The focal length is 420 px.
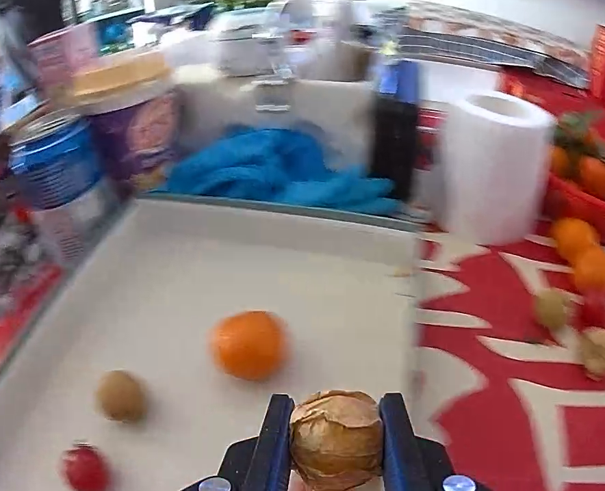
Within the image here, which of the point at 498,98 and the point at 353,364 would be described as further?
the point at 498,98

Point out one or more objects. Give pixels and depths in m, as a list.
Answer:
- white tray (181,258): 0.287 m
- small red tomato (86,471): 0.147 m
- papery brown husked fruit (339,440): 0.096 m
- kiwi (120,394): 0.179 m
- mandarin (249,345): 0.191 m

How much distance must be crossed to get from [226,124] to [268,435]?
273 mm

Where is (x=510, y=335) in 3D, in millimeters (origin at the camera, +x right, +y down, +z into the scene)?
(124, 52, 226)

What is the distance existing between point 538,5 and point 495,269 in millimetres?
1801

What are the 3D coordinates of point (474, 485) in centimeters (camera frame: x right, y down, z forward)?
(3.4, 4.8, 6.9)

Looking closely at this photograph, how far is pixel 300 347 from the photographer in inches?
8.84

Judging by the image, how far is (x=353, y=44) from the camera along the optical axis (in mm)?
275

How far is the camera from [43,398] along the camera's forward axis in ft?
0.65

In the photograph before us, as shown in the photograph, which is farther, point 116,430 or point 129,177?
point 129,177

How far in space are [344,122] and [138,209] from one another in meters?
0.17

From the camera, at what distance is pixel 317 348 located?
224 mm

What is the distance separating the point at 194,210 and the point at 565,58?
5.304ft

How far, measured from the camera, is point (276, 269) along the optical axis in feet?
0.90

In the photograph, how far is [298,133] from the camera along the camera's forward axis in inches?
12.18

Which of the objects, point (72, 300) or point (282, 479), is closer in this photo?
point (282, 479)

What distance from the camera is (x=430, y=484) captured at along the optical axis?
73 mm

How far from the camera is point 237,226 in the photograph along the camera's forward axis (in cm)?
29.0
